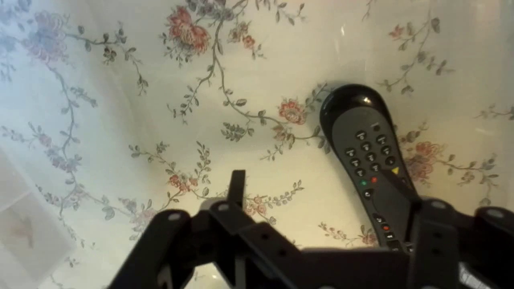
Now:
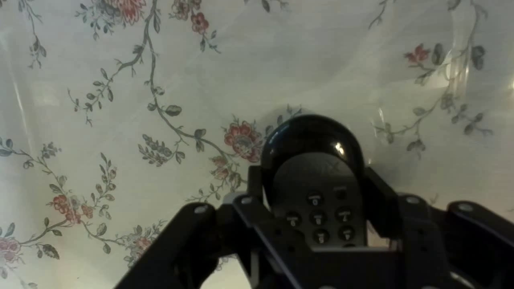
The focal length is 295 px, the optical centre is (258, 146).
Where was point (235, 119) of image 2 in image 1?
[283, 99]
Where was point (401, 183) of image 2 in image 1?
[402, 116]
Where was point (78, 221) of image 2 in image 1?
[188, 190]
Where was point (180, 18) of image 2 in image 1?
[235, 41]
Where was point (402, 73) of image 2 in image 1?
[389, 45]
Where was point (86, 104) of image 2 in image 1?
[181, 111]
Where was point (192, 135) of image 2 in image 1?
[257, 115]
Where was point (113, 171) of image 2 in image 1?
[207, 151]
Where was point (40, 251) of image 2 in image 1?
hidden
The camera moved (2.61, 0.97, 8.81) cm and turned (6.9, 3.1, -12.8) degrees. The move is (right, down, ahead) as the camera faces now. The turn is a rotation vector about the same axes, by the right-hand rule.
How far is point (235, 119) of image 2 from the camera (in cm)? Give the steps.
In image 1: (283, 99)
Lens distortion: small
Without the rotation = (283, 99) rotated by (-6.9, -3.1, 12.8) degrees = (273, 140)
Parallax in x = 273 - 235 = 38 px
Pixels from centre = 273 - 258 = 15 px
Depth = (focal length * move right - pixels from centre * move ahead) / parallax = (295 * 2.61 - 15 * 8.81) / 38 = (769.95 - 132.15) / 38 = 637.8 / 38 = 16.8 cm
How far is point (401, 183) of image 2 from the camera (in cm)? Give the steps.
In image 1: (402, 116)
Lens distortion: small
Without the rotation = (402, 116) rotated by (-6.9, -3.1, 12.8) degrees = (382, 182)
Parallax in x = 382 - 401 = -19 px
Pixels from centre = 382 - 258 = 124 px
Depth = (focal length * move right - pixels from centre * move ahead) / parallax = (295 * 2.61 - 124 * 8.81) / (-19) = (769.95 - 1092.44) / (-19) = -322.49 / (-19) = 17.0 cm
